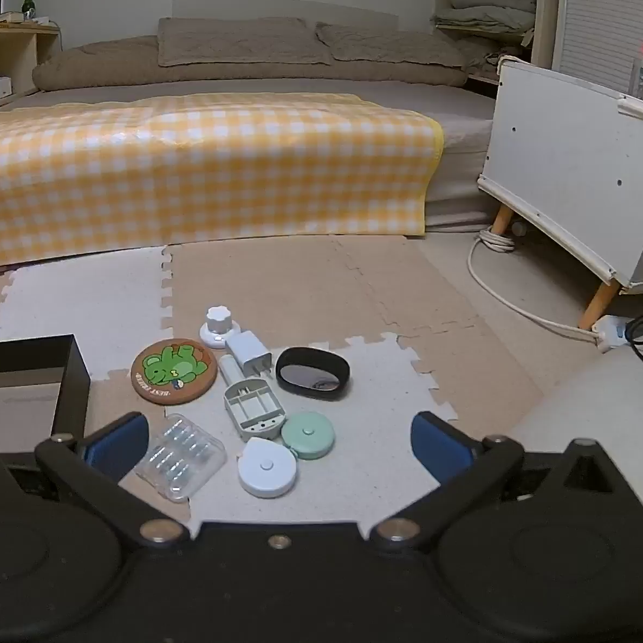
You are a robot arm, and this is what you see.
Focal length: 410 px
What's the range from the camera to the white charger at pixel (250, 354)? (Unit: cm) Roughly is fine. About 44 cm
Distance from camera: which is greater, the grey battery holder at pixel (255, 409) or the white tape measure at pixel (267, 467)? The grey battery holder
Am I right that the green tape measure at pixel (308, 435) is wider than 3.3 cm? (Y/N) Y
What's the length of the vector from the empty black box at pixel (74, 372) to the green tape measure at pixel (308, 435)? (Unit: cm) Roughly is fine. About 24 cm
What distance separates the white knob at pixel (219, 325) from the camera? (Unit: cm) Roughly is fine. About 47 cm
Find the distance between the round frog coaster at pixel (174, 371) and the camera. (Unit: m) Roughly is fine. About 0.44 m
